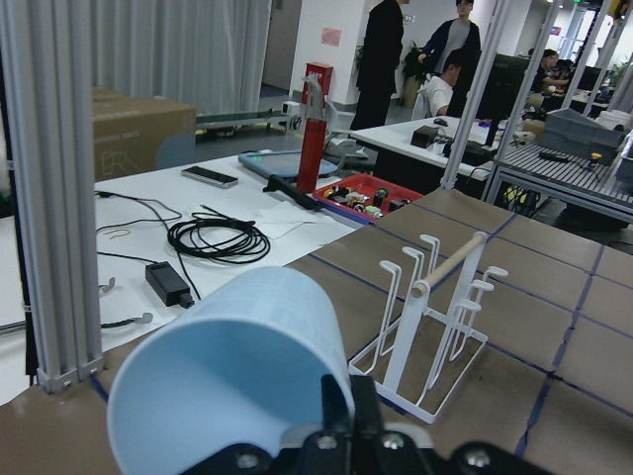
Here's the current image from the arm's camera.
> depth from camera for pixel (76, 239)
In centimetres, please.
46.1 cm
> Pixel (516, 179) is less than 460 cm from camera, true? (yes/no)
Yes
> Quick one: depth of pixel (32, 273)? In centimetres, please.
44.5 cm
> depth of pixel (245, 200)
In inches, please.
50.9 in
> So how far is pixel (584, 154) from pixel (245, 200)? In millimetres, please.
1769 mm
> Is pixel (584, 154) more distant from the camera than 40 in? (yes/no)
Yes
